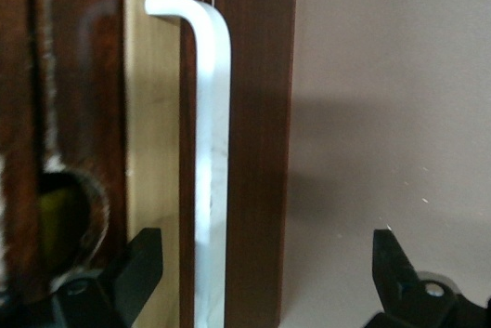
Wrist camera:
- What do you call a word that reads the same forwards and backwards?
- A palindrome
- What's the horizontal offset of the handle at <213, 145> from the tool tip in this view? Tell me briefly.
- 0.018 metres to the left.
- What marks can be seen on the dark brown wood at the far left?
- Pale scuffs and worn patches
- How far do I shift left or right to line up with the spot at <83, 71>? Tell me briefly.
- 0.059 metres to the left, roughly.
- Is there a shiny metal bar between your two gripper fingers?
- Yes, there is.
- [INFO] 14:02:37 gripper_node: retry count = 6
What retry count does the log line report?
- 6 retries
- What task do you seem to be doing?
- I seem to be reaching for a metal handle, perhaps to open a door.
